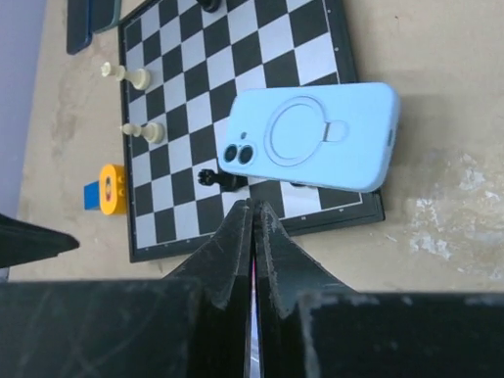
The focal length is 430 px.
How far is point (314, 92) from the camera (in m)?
0.325
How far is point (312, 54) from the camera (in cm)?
35.6
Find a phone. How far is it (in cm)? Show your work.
Position in the image: (311, 135)
Endpoints: (301, 183), (315, 86)
Size in pixels = sqrt((315 - 301)^2 + (183 - 86)^2) = 98 px
True size ≈ 7.5 cm
Distance = focal length * true size / size in pixels = 430 * 7.5 / 98 = 32.9 cm
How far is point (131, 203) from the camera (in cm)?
50.5
